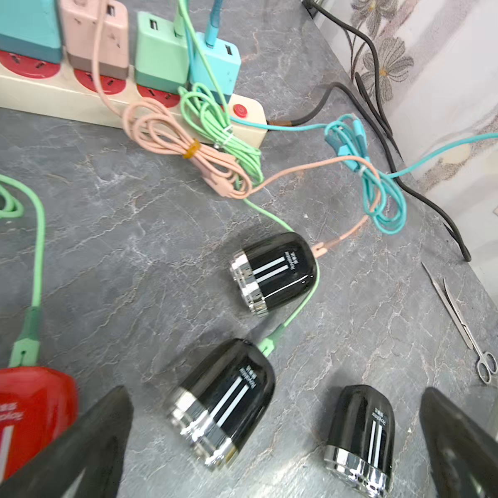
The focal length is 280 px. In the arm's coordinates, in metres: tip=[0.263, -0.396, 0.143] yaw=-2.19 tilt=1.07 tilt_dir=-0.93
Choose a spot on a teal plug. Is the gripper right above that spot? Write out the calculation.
Teal plug: pixel (160, 54)
Going straight down, the gripper lands at: (202, 408)
Offset right in the image ≈ -0.074 m
Offset up in the image ≈ 0.233 m
Image right, in the arm's axes = (cos(yaw), sin(yaw)) = (cos(-2.19), sin(-2.19)) = (-0.580, -0.814)
Image up, in the arm's axes = (-sin(yaw), cos(yaw)) = (0.814, -0.580)
Move = offset right × image right + offset up × image up = -0.074 × (-0.580, -0.814) + 0.233 × (0.814, -0.580) = (0.233, -0.075) m
New position = tip + move = (0.263, -0.396) + (0.233, -0.075) = (0.496, -0.471) m
Distance to move = √(0.233² + (-0.075)²) = 0.245 m
Lined up (within 0.02 m)? 0.245 ≥ 0.02, so no
